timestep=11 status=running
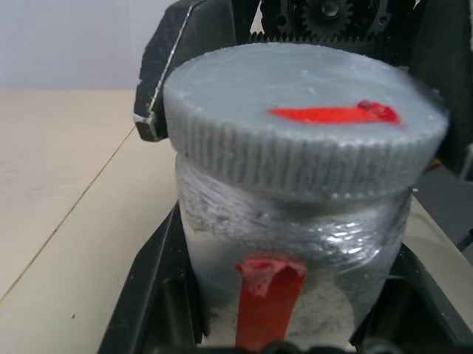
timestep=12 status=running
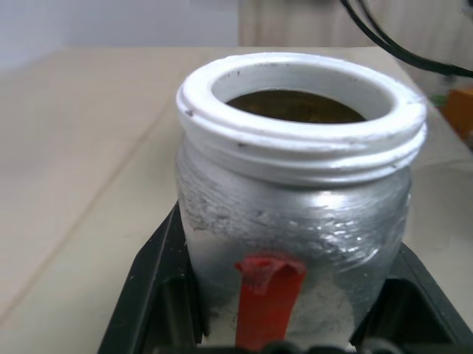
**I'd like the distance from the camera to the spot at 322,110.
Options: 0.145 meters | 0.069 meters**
0.069 meters

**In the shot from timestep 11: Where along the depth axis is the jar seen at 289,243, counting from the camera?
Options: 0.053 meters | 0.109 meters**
0.053 meters

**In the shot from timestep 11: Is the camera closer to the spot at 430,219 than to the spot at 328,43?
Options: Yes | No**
No

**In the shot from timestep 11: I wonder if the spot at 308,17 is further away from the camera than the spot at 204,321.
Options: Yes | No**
Yes

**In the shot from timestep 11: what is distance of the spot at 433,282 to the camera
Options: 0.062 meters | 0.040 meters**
0.062 meters

